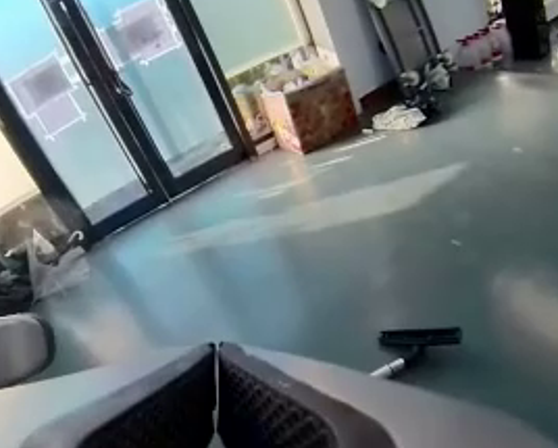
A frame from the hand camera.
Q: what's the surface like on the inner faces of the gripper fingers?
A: They have a dark, bumpy textured grid pattern.
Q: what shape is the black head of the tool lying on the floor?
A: It's a long, narrow bar, roughly rectangular.
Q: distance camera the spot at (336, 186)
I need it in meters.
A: ~1.89 m.
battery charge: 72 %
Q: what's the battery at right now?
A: 72 %
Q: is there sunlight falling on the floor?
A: Yes, there are bright patches of light across the floor.
